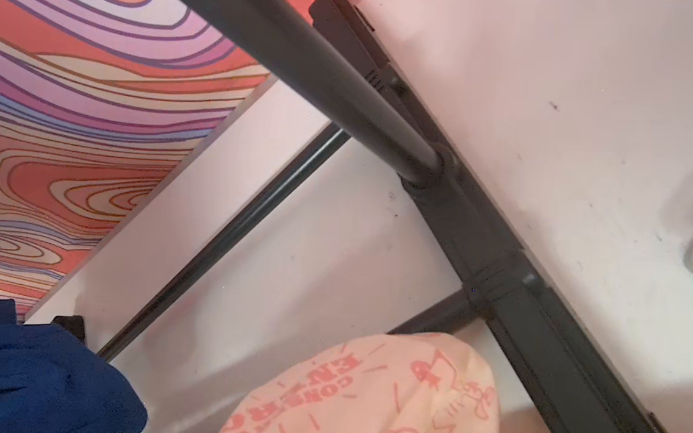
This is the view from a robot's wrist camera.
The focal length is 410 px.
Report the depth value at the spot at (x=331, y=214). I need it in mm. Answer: 355
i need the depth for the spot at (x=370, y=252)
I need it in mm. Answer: 329
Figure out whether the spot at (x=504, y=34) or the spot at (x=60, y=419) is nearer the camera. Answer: spot at (x=60, y=419)
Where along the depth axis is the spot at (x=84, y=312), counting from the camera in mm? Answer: 575
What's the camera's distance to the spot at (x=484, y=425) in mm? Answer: 176
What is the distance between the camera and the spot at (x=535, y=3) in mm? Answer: 311
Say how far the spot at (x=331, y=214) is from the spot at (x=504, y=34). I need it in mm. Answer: 167
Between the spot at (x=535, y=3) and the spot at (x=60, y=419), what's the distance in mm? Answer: 420
